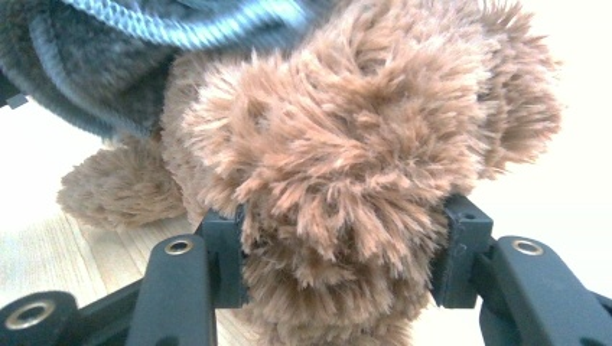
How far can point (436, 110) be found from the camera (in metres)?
0.074

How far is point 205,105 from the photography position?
0.082m

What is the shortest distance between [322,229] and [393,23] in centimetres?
5.2

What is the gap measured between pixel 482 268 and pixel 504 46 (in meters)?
0.056

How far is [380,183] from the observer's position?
73 mm

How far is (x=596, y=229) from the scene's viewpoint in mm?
135

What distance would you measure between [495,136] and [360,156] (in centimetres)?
3.8

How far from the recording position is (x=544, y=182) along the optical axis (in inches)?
6.20

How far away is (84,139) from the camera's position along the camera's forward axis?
30.5 centimetres

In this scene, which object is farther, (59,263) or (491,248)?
(59,263)

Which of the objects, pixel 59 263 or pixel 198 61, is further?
pixel 59 263

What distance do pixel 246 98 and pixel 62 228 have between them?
8.44 inches

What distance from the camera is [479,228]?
0.243 feet

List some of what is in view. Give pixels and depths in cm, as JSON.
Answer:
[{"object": "toy", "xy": [347, 166], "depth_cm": 7.3}]

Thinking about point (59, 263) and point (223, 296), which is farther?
point (59, 263)

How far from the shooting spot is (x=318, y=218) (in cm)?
7.3

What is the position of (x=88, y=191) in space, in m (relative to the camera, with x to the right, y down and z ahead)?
(-0.124, 0.010, 0.178)

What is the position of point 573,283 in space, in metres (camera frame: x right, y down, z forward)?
(0.051, 0.021, 0.060)
